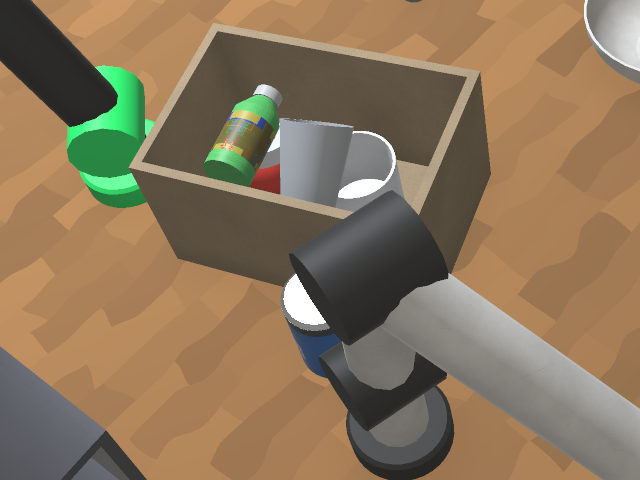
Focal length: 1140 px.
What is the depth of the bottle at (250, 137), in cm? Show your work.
Actual span ~ 5.1 cm
Edge pixels: (225, 124), (269, 147)
Span in the image = sqrt((269 - 225)**2 + (147 - 124)**2) = 50 px
Distance from the camera = focal length * actual span / span in the image = 1140 * 5.1 / 50 = 116.3 cm
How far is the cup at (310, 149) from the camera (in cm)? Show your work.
Actual span ~ 7.8 cm
Edge pixels: (299, 198), (317, 121)
Span in the image = sqrt((317 - 299)**2 + (198 - 121)**2) = 79 px
Distance from the camera = focal length * actual span / span in the image = 1140 * 7.8 / 79 = 112.6 cm
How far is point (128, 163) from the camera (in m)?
1.270
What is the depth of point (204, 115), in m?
1.233
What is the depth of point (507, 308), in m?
1.160
